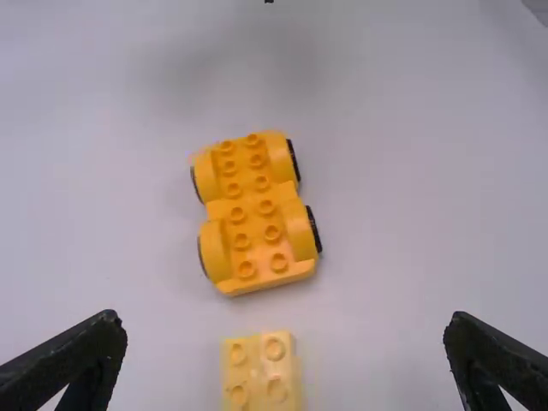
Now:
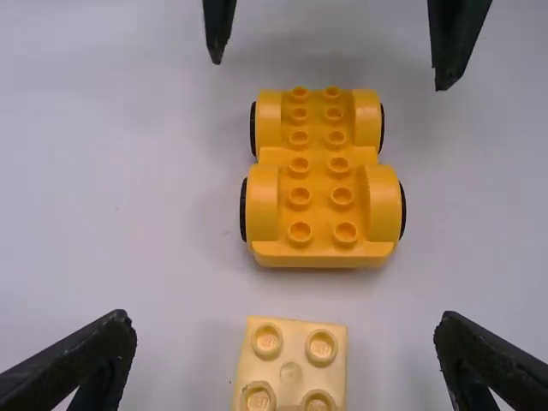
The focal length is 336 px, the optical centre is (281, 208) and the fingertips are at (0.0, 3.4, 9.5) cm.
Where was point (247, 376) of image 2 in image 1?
[228, 381]
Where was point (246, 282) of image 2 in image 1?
[218, 311]
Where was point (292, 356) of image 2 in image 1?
[255, 360]
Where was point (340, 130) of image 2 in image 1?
[262, 174]
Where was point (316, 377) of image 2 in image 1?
[273, 370]
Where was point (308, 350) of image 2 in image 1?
[265, 353]
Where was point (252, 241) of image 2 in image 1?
[214, 283]
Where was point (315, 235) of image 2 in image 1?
[257, 267]
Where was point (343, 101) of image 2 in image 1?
[261, 146]
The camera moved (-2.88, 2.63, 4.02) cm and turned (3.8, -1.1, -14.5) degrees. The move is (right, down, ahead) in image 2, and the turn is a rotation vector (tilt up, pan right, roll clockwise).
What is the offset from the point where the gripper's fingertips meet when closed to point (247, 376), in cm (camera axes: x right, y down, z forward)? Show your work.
In image 1: (228, 381)
Lens distortion: small
Corrected for the turn = (228, 381) rotated by (-3.8, 1.1, 14.5) degrees = (187, 390)
Shift in x = 187 - 247 = -60 px
Pixels from centre = 187 - 281 = -94 px
Depth = (focal length * move right - pixels from centre * move ahead) / shift = (336 * (-2.88) - (-94) * 4.02) / (-60) = (-967.68 - (-377.88)) / (-60) = -589.8 / (-60) = 9.8 cm
Right of the camera = (x - centre x) * depth / focal length = (247 - 281) * 9.8 / 336 = -1.0 cm
Down from the camera = (y - centre y) * depth / focal length = (376 - 208) * 9.8 / 336 = 4.9 cm
Offset = (right, down, depth) - fingertips = (-1.0, 4.9, 9.8) - (0.0, 3.4, 9.5) = (-1.0, 1.5, 0.3) cm
If I closed now, would that point be between the fingertips? maybe
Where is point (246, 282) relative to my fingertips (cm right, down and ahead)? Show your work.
In image 1: (218, 311)
Lens distortion: small
Corrected for the turn = (218, 311) rotated by (-3.8, 1.1, 14.5) degrees = (196, 316)
Shift in x = 196 - 246 = -50 px
Pixels from centre = 196 - 281 = -85 px
Depth = (focal length * move right - pixels from centre * move ahead) / shift = (336 * (-2.88) - (-85) * 4.02) / (-50) = (-967.68 - (-341.7)) / (-50) = -625.98 / (-50) = 12.5 cm
Right of the camera = (x - centre x) * depth / focal length = (246 - 281) * 12.5 / 336 = -1.3 cm
Down from the camera = (y - centre y) * depth / focal length = (282 - 208) * 12.5 / 336 = 2.8 cm
Offset = (right, down, depth) - fingertips = (-1.3, 2.8, 12.5) - (0.0, 3.4, 9.5) = (-1.3, -0.6, 3.0) cm
If I closed now, would that point be between the fingertips? no
